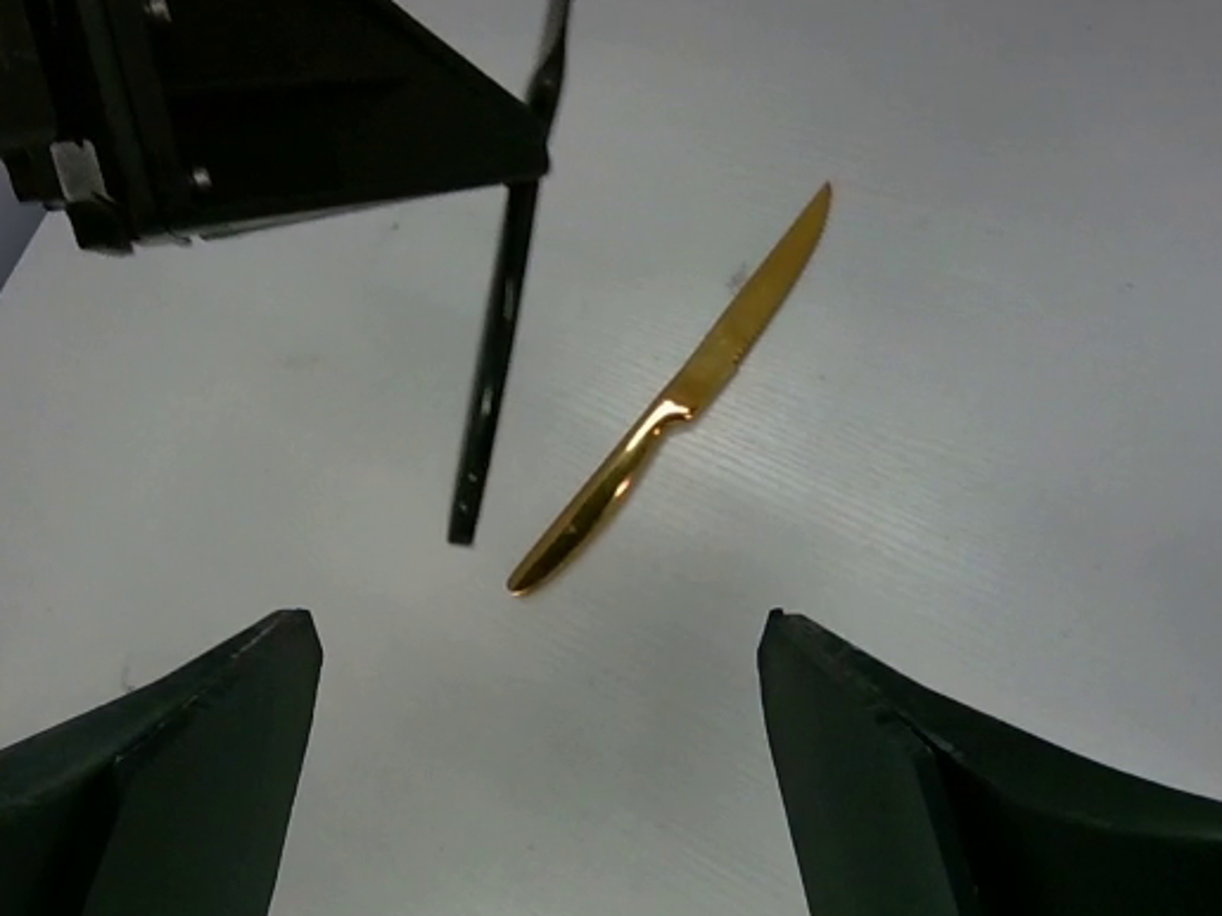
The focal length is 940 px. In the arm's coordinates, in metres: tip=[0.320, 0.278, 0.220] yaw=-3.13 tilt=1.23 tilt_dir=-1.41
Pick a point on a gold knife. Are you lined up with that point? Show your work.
Gold knife: at (743, 321)
Going straight down, the gripper lands at: (781, 745)
Gap right in the image ≈ 0.001 m
Gap up in the image ≈ 0.172 m
Image right, in the arm's axes = (cos(yaw), sin(yaw)) = (cos(-3.13), sin(-3.13)) = (-1.000, -0.012)
Image up, in the arm's axes = (-sin(yaw), cos(yaw)) = (0.012, -1.000)
Move = gap right × image right + gap up × image up = 0.001 × (-1.000, -0.012) + 0.172 × (0.012, -1.000) = (0.001, -0.172) m
Goal = tip + move = (0.320, 0.278) + (0.001, -0.172) = (0.321, 0.106) m
Distance to move = √(0.001² + (-0.172)²) = 0.172 m
Lined up (within 0.02 m)? 0.172 ≥ 0.02, so no
